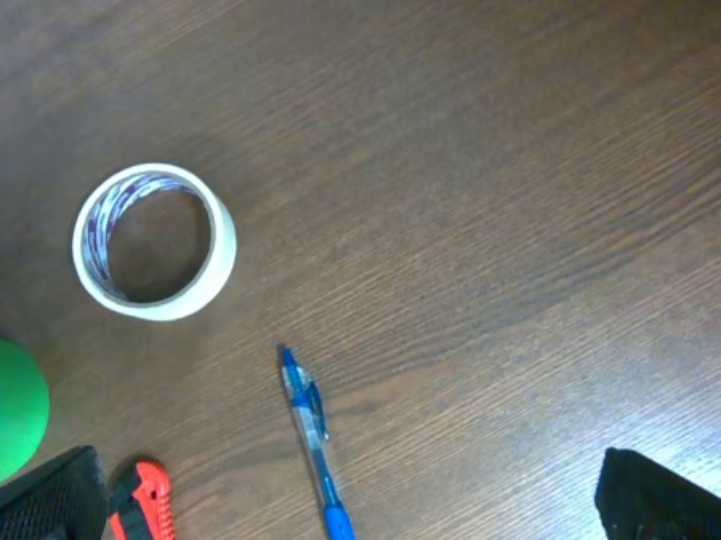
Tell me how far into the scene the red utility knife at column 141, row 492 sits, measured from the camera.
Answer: 286 mm
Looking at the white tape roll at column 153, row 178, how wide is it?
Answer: 94 mm
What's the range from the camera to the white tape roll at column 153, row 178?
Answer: 313 mm
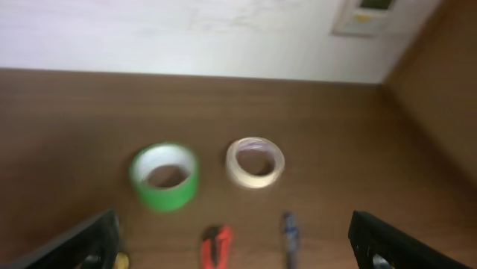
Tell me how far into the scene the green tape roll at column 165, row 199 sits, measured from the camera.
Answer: 329 mm
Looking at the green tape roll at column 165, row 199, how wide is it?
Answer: 91 mm
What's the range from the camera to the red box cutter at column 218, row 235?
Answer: 330 mm
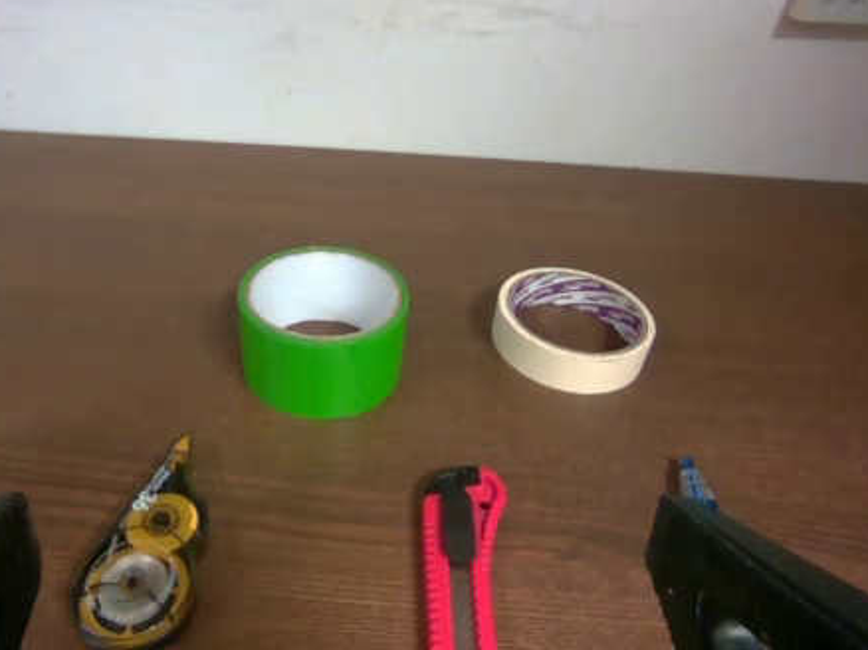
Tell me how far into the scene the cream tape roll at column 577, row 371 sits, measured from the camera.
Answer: 348 mm
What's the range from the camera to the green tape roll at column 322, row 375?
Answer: 314 mm
